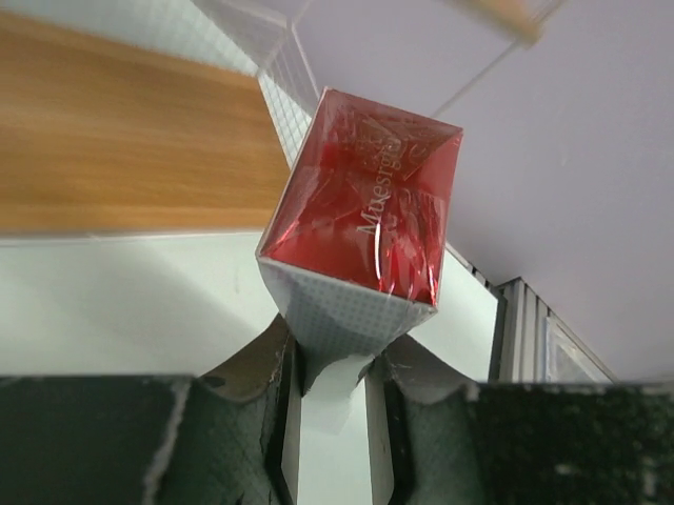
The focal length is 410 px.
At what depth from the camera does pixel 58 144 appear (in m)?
0.289

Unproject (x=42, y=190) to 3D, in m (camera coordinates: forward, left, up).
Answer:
(0.270, 0.197, 0.043)

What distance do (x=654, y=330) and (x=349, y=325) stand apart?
695mm

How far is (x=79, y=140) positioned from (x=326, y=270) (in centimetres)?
30.2

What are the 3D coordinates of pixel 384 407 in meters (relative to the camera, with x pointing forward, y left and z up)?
(0.086, -0.009, -0.032)

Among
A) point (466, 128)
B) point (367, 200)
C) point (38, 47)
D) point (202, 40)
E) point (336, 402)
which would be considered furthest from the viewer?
point (466, 128)

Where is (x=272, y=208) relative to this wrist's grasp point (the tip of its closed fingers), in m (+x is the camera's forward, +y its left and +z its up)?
(0.237, 0.062, 0.061)

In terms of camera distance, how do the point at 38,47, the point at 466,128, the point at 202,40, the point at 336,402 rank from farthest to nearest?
the point at 466,128 → the point at 202,40 → the point at 38,47 → the point at 336,402

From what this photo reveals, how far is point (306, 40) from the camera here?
517mm

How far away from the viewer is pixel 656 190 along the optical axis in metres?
0.481

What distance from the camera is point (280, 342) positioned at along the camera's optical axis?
0.329 feet

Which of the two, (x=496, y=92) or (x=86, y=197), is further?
(x=496, y=92)

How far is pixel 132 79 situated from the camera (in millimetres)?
352

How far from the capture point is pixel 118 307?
0.276m

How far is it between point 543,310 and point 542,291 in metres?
0.031

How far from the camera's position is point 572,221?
544mm

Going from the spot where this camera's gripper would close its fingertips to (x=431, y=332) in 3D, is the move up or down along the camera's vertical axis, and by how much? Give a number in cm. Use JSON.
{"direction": "down", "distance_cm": 6.9}

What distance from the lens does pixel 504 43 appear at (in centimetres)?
44.5

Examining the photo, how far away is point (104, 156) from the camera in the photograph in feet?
1.007

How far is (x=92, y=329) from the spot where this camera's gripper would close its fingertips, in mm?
195

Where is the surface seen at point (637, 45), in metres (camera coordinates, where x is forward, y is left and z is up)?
(0.406, -0.296, 0.209)

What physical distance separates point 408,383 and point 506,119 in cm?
49.8

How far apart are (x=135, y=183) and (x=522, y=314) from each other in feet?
1.741

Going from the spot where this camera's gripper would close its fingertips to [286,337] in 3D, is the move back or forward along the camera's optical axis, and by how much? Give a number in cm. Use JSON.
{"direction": "back", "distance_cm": 4.6}

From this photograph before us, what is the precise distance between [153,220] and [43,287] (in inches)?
3.35

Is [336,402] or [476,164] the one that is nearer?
[336,402]

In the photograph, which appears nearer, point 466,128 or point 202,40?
point 202,40
